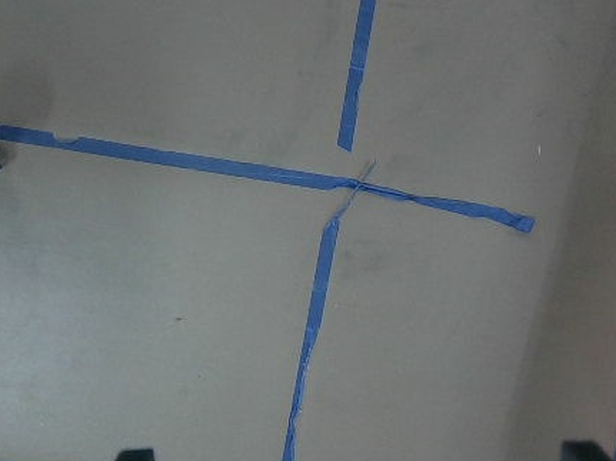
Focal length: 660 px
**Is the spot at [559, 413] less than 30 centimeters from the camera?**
no

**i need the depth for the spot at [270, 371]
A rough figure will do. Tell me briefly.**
The estimated depth of the spot at [270, 371] from the camera is 46 centimeters.

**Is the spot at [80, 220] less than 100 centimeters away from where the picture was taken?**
yes

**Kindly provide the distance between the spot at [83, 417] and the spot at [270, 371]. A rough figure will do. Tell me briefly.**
As the crow flies, the spot at [83, 417] to the spot at [270, 371] is 13 centimeters.

